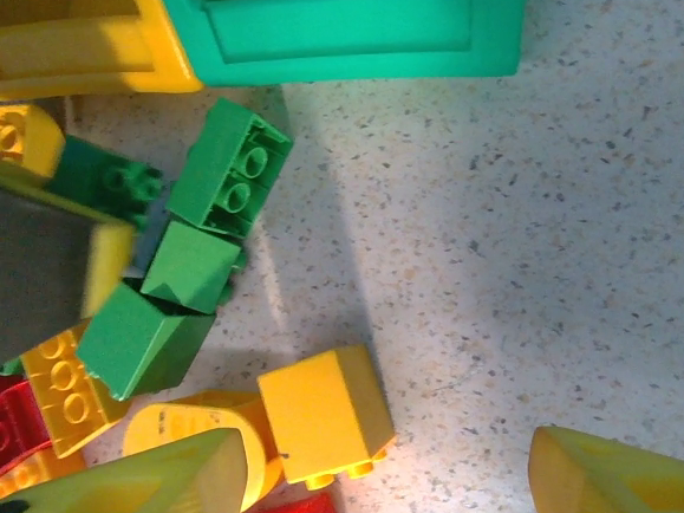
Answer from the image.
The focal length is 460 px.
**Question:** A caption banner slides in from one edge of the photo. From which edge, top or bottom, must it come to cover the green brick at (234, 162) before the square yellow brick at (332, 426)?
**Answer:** top

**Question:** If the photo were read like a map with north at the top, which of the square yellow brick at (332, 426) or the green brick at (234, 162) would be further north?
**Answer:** the green brick

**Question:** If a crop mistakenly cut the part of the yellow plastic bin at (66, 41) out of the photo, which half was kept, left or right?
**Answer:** right

